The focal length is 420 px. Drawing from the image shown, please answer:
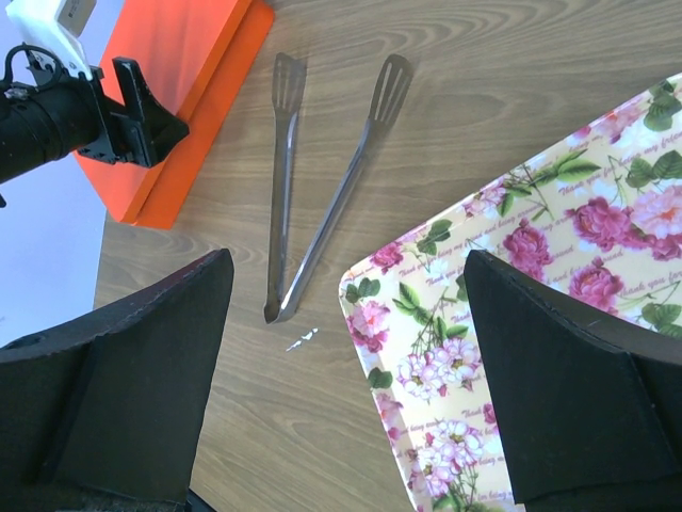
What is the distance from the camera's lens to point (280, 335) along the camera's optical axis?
43.7cm

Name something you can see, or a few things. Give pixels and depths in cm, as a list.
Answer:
- small white scrap (302, 340): 42.0 cm

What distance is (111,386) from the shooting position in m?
0.081

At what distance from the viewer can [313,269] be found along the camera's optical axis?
0.423 m

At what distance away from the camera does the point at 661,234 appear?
0.256m

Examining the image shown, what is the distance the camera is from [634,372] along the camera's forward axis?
6.4cm

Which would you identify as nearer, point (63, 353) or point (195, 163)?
point (63, 353)

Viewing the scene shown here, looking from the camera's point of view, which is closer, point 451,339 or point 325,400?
point 451,339

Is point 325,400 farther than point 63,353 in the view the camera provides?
Yes

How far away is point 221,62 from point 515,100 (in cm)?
33.5

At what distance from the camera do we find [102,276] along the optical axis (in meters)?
0.691

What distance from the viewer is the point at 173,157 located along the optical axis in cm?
51.6

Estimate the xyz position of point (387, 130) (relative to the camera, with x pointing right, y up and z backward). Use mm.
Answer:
(39, 121, -392)

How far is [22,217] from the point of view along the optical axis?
2.176ft

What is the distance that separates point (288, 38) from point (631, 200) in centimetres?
40.6

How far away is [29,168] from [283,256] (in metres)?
0.236

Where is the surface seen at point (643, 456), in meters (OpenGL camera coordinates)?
(0.045, -0.030, -0.063)
